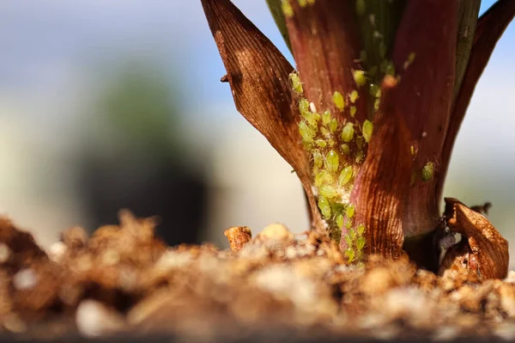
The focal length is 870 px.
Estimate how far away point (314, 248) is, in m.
0.100
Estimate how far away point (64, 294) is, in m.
0.079
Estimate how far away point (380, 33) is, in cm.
9.9
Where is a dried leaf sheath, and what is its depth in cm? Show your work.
Pixel: (384, 182)
Opposite edges: (378, 253), (390, 77)
Span in pixels = √((390 − 378)² + (253 − 77)²) = 176 px
Actual span ≈ 2.0 cm
Distance from the camera = focal length × actual span ÷ span in pixels = 870 × 2.0 ÷ 176 = 9.9 cm
